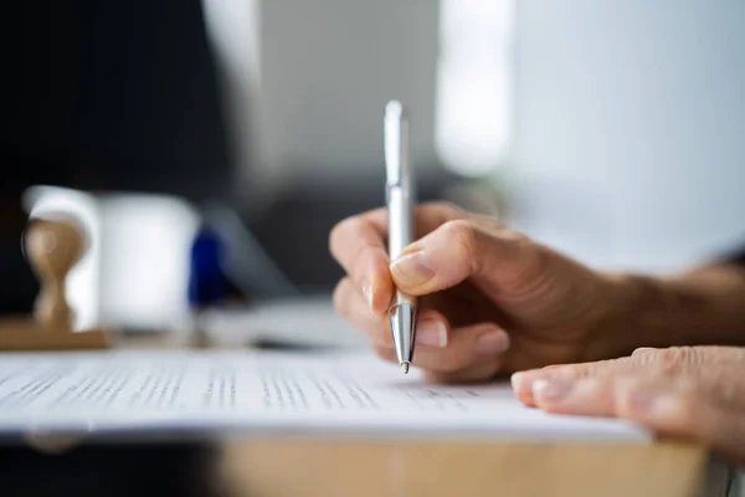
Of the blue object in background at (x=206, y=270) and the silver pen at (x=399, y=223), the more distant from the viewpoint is the blue object in background.
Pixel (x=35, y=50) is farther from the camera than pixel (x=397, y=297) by 0.362 m.
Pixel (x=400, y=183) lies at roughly 0.583 m from the camera.
